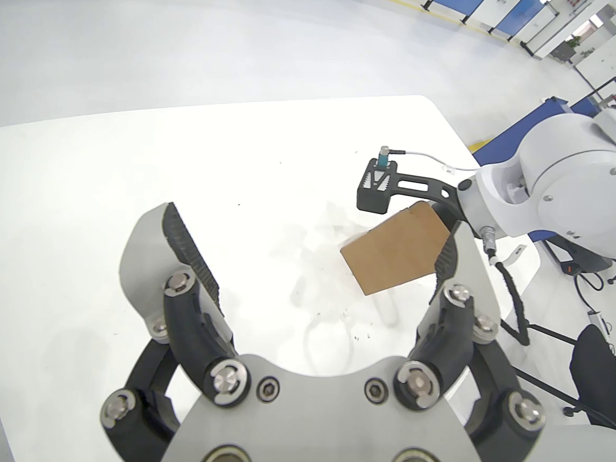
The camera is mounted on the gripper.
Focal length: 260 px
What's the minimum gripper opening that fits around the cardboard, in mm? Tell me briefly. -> Best guess: 79 millimetres.
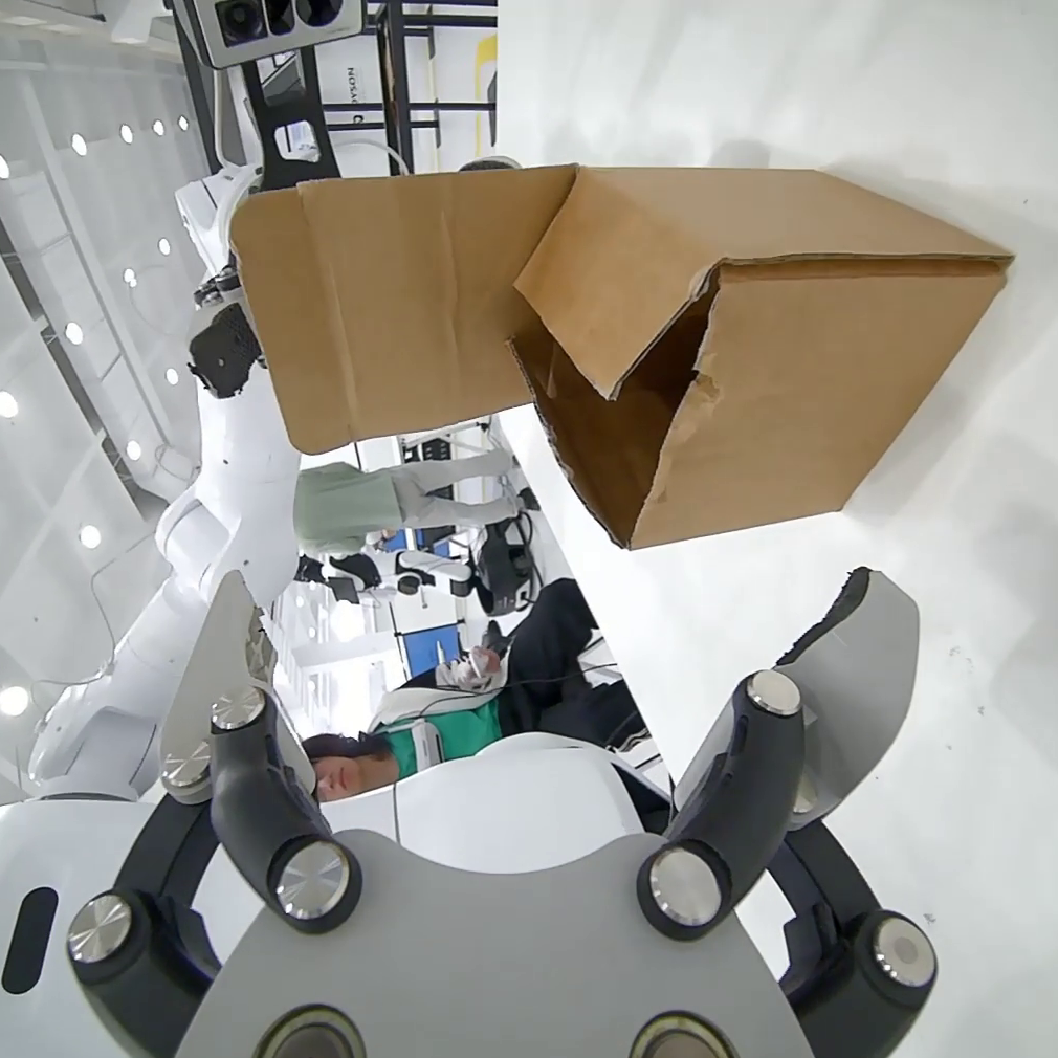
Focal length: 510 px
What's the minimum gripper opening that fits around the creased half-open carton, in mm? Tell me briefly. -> Best guess: 97 millimetres.
